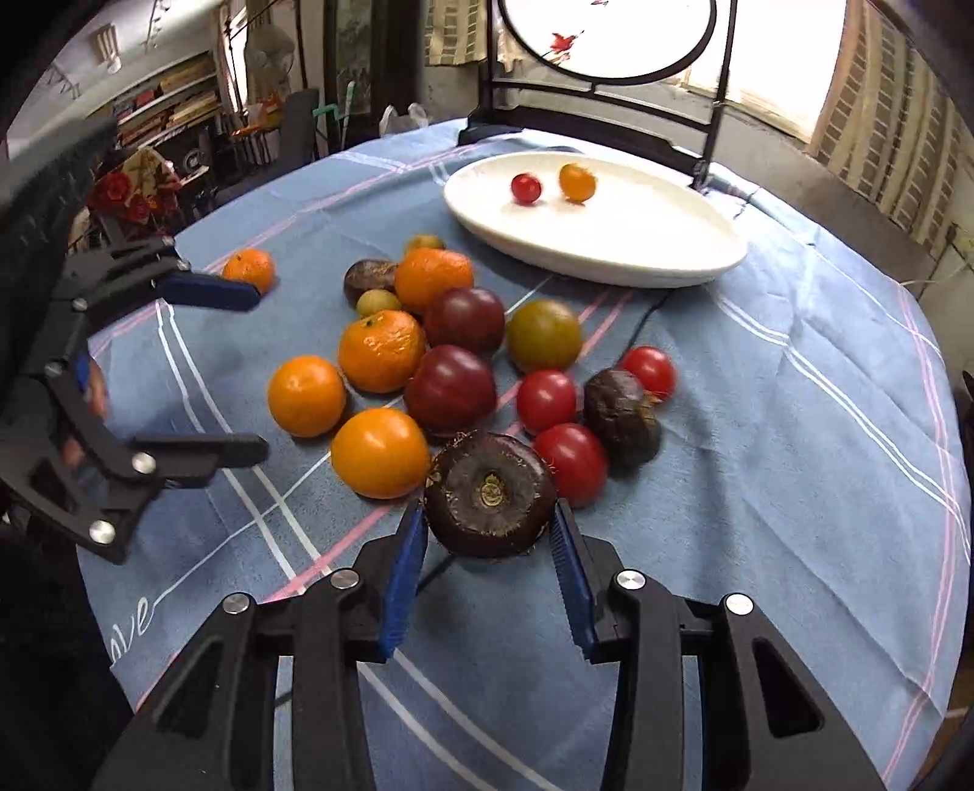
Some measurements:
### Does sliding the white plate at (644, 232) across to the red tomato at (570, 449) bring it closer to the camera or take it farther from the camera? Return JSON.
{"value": "closer"}

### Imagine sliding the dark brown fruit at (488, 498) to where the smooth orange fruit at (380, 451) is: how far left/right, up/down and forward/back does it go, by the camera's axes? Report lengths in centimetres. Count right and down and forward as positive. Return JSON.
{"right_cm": -4, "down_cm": -1, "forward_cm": 2}

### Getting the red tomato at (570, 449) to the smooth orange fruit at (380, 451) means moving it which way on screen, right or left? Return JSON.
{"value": "left"}

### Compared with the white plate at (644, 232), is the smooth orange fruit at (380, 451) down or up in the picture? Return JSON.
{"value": "down"}

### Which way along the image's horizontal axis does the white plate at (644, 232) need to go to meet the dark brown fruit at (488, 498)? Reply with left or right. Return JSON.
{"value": "left"}

